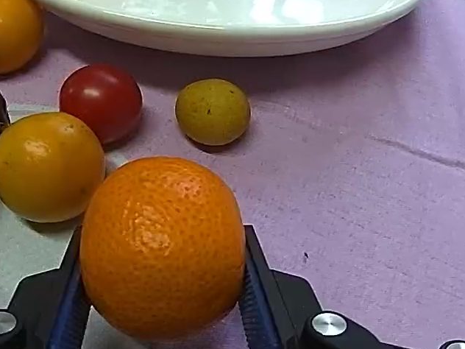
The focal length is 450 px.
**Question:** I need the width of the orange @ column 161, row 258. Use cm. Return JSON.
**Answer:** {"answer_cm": 3.6}

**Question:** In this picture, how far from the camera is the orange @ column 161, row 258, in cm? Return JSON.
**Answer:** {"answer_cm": 9.0}

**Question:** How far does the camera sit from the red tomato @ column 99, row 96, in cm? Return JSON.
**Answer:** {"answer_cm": 15.9}

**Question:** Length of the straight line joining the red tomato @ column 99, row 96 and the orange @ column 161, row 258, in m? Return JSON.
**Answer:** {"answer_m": 0.082}

